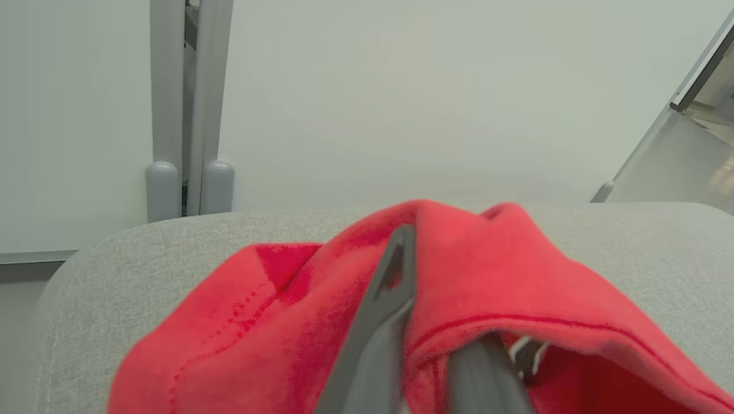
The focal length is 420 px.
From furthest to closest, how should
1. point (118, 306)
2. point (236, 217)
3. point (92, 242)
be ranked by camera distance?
point (92, 242) → point (236, 217) → point (118, 306)

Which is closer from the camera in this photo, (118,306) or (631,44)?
(118,306)

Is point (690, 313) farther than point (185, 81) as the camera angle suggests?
No

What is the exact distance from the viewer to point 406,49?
0.613 m

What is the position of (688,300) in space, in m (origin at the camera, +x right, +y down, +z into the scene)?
(0.372, 0.109, 0.443)

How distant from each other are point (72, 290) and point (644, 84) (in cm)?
101.5

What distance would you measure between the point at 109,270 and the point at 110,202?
35.2 centimetres

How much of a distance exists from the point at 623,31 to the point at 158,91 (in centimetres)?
77.8

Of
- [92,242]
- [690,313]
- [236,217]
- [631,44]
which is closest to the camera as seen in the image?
[236,217]

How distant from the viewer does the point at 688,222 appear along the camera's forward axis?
2.115ft

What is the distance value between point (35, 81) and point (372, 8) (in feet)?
1.333

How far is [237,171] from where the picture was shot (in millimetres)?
663

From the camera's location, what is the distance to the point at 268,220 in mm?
379

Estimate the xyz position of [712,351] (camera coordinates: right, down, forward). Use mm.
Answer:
(350, 147, 382)

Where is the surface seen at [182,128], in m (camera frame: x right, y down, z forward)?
(-0.250, -0.108, 0.590)

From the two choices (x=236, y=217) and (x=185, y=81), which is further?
(x=185, y=81)

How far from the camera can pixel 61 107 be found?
1.696 ft

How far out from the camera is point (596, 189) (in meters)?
1.052

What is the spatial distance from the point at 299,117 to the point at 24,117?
32.5 centimetres

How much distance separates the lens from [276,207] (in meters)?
0.737

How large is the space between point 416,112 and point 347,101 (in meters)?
0.126

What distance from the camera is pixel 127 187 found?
61.4 centimetres

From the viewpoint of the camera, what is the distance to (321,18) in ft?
1.800
